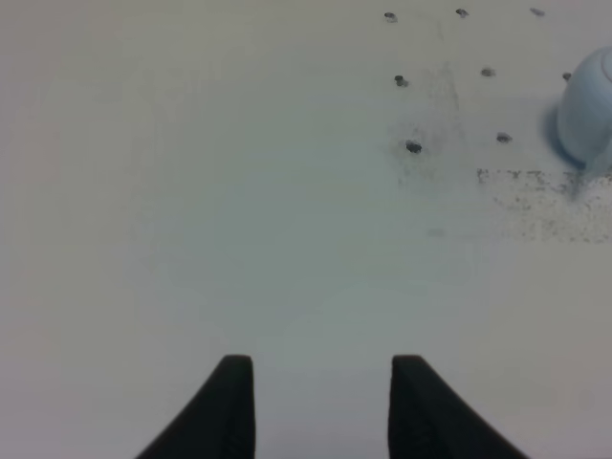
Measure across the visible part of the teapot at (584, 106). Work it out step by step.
True size ≈ 7.0 cm
Edge pixels: (584, 59), (584, 162)
Size in the image = 162 - 59 = 103 px
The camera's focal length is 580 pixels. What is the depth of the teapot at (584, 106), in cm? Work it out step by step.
Distance = focal length × true size / size in the image = 580 × 7.0 / 103 = 39.4 cm
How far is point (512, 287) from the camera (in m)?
0.365
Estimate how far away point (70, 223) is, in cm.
36.4
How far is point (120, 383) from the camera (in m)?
0.313
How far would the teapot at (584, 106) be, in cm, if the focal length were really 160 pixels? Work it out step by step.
Distance = focal length × true size / size in the image = 160 × 7.0 / 103 = 10.9 cm
